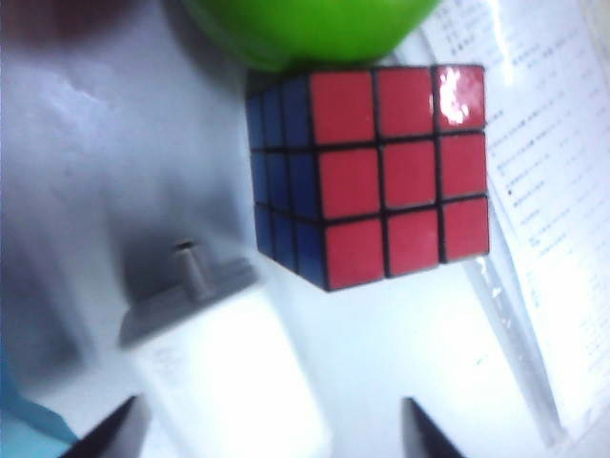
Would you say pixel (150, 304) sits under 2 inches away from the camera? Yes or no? no
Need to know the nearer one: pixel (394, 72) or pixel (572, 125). pixel (394, 72)
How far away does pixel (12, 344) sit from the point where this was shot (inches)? 5.3 inches
